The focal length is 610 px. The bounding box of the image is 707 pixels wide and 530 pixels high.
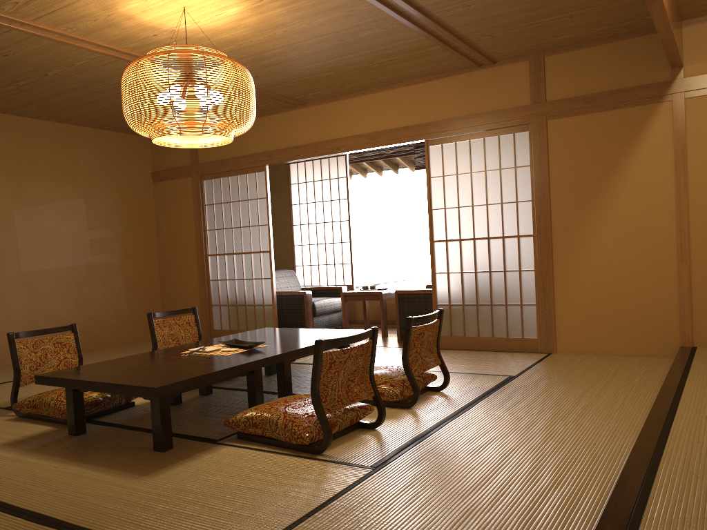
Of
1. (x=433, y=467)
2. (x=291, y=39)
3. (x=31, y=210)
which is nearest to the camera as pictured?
(x=433, y=467)

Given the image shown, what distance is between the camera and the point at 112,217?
7.09m

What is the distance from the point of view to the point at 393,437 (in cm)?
309

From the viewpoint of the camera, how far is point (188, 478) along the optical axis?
2.66 m

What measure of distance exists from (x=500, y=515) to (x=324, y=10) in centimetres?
320

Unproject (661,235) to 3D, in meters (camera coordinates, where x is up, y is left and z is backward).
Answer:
(0.32, -2.34, -4.66)

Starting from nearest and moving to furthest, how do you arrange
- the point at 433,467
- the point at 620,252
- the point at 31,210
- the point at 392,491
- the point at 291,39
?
the point at 392,491 < the point at 433,467 < the point at 291,39 < the point at 620,252 < the point at 31,210

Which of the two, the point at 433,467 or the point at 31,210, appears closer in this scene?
the point at 433,467

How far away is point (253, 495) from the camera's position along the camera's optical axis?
2423mm

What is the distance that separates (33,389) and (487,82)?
178 inches

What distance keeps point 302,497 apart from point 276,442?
2.22ft

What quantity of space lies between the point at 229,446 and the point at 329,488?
2.70 ft

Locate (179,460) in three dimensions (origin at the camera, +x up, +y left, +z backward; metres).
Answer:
(-0.87, 0.83, -2.90)

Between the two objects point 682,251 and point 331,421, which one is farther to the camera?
point 682,251

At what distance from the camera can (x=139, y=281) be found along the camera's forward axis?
24.2 ft

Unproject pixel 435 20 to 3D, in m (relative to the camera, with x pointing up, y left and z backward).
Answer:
(1.76, -0.56, -4.20)

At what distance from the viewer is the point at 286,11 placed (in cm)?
391

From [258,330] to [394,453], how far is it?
7.67 feet

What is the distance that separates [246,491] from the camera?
2.47 metres

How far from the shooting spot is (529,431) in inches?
120

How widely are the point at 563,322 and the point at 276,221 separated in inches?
189

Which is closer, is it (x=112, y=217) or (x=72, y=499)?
(x=72, y=499)

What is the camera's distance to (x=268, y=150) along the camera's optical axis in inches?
260
